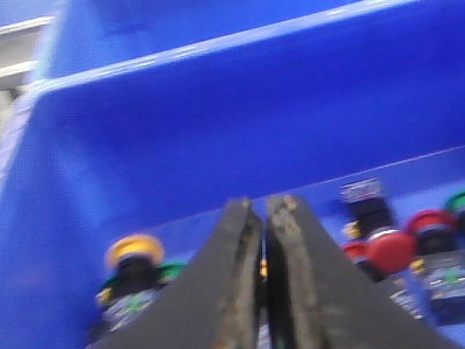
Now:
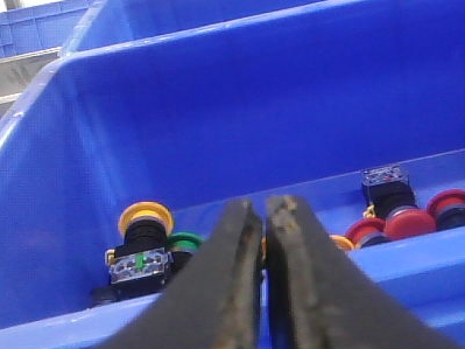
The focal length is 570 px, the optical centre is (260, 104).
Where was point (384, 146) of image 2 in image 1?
[361, 153]
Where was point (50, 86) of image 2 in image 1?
[30, 124]
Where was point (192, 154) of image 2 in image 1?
[175, 173]
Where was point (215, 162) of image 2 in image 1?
[197, 179]
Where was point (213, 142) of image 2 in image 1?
[195, 161]
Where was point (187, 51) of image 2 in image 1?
[165, 77]
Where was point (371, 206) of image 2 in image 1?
[353, 221]
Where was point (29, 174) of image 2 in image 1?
[20, 235]
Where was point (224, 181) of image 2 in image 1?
[207, 195]
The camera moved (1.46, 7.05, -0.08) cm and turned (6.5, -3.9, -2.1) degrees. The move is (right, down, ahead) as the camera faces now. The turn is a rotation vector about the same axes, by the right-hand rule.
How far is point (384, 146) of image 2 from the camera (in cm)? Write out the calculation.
Match in image 1: (361, 153)
Lens distortion: small
Corrected for the turn = (361, 153) rotated by (-6.5, 3.9, 2.1) degrees = (401, 225)
Shift in y = 225 - 146 = 79 px
Pixels from centre = 225 - 104 = 121 px
Depth = (focal length * move down - pixels from centre * move ahead) / shift = (570 * 7.05 - 121 * (-0.08)) / 79 = (4018.5 - (-9.68)) / 79 = 4028.18 / 79 = 51.0 cm
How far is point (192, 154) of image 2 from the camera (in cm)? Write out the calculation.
Match in image 1: (175, 173)
Lens distortion: small
Corrected for the turn = (175, 173) rotated by (-6.5, 3.9, 2.1) degrees = (209, 236)
Shift in y = 236 - 154 = 82 px
Pixels from centre = 236 - 104 = 132 px
Depth = (focal length * move down - pixels from centre * move ahead) / shift = (570 * 7.05 - 132 * (-0.08)) / 82 = (4018.5 - (-10.56)) / 82 = 4029.06 / 82 = 49.1 cm
